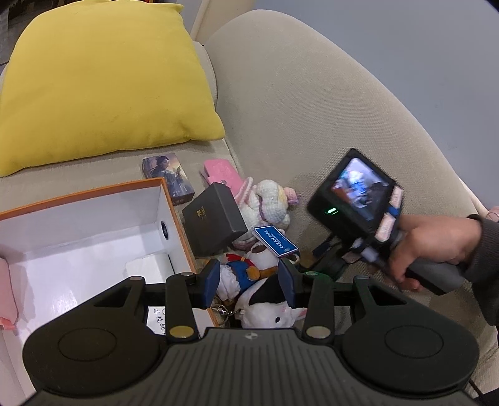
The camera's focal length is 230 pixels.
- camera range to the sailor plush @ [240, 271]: 27.1 cm
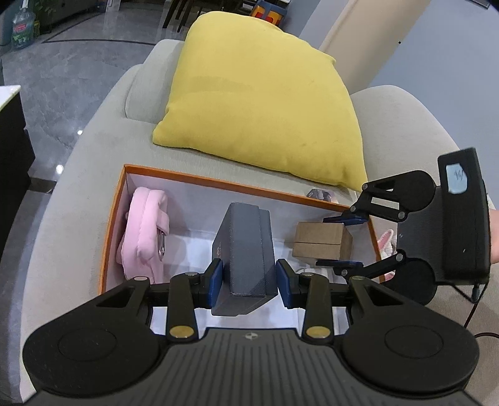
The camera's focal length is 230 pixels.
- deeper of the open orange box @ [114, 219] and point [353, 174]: Point [353, 174]
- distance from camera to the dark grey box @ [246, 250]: 14.2 cm
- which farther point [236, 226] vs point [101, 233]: Point [101, 233]
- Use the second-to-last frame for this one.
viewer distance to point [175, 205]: 32.8 cm
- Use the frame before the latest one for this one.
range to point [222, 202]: 28.4 cm
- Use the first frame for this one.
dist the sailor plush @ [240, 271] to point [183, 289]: 18.8 cm
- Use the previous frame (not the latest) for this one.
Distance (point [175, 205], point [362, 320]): 30.7 cm
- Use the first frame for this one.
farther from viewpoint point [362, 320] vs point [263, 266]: Point [263, 266]
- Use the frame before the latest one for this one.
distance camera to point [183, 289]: 8.8 cm
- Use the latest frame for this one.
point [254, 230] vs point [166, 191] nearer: Point [254, 230]
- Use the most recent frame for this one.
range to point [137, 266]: 16.2 cm
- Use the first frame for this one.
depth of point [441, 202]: 21.6 cm
